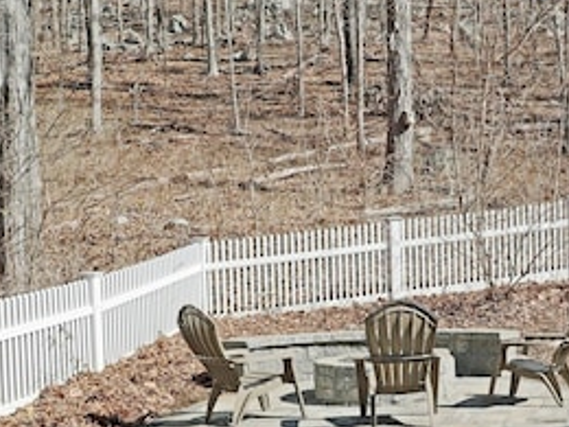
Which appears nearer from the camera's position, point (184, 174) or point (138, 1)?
point (184, 174)

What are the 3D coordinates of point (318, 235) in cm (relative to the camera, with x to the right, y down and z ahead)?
(44, 28, 1453)

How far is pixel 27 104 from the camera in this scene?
1365 cm

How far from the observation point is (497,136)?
15.1 metres

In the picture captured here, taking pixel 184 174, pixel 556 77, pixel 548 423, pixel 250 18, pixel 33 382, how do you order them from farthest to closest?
1. pixel 250 18
2. pixel 556 77
3. pixel 184 174
4. pixel 33 382
5. pixel 548 423

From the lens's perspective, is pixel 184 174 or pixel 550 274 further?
pixel 184 174

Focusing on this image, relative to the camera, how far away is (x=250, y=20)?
1805 inches

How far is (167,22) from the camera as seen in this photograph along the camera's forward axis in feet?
146

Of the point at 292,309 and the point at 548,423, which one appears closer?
the point at 548,423

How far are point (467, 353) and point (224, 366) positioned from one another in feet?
9.95

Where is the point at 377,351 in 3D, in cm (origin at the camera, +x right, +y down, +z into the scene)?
(71, 106, 863)

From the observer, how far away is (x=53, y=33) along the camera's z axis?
1688 inches

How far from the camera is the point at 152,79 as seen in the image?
118ft

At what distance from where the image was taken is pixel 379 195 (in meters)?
20.3

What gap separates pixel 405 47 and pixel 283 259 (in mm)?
5989

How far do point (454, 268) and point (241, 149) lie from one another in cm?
1299

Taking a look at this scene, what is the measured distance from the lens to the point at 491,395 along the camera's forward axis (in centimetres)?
952

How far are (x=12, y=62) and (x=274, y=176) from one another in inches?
420

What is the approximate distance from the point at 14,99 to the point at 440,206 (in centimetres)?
799

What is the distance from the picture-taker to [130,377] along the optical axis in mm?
10928

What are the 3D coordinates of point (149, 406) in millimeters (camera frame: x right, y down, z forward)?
(-1191, 1721, 10232)

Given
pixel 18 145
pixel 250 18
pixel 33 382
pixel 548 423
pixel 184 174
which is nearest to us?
pixel 548 423

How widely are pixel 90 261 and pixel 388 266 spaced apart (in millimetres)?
4598
